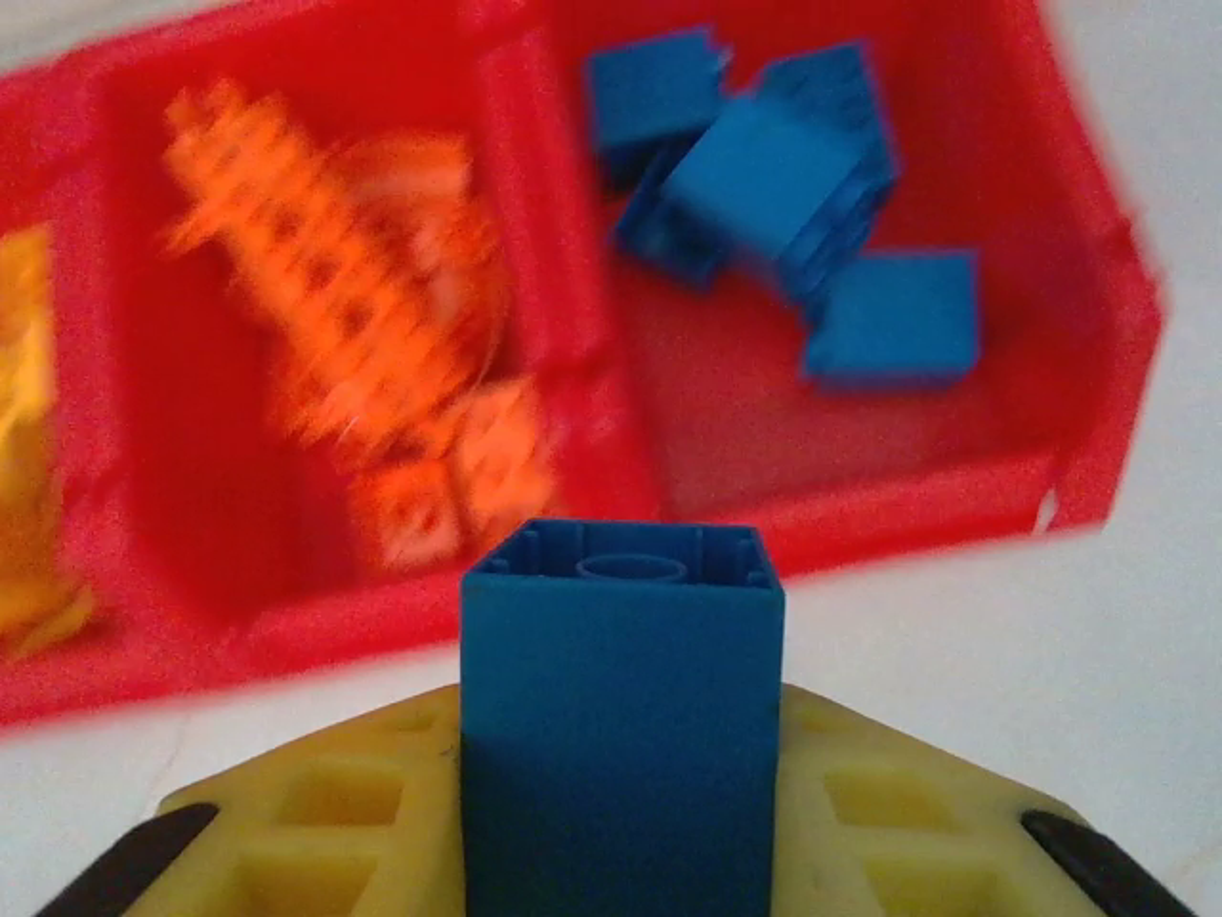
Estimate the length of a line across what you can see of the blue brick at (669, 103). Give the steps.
Physical span ≈ 3.8 cm
Edge pixels: (594, 124), (722, 90)
Apparent span = sqrt((722 - 594)^2 + (124 - 90)^2) = 132 px
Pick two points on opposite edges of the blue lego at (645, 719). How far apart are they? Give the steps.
Physical span ≈ 2.8 cm
Edge pixels: (463, 717), (778, 721)
Apparent span = sqrt((778 - 463)^2 + (721 - 717)^2) = 315 px
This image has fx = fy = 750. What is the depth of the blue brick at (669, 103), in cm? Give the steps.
Depth = focal length * physical span / apparent span = 750 * 3.8 / 132 = 21.6 cm
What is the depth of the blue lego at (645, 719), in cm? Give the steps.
Depth = focal length * physical span / apparent span = 750 * 2.8 / 315 = 6.7 cm
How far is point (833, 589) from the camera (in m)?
0.224
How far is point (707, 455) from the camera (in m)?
0.233
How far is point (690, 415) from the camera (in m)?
0.236
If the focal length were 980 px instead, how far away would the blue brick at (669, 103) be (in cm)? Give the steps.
Depth = focal length * physical span / apparent span = 980 * 3.8 / 132 = 28.2 cm
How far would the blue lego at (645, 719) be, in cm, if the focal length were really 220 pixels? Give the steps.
Depth = focal length * physical span / apparent span = 220 * 2.8 / 315 = 2.0 cm
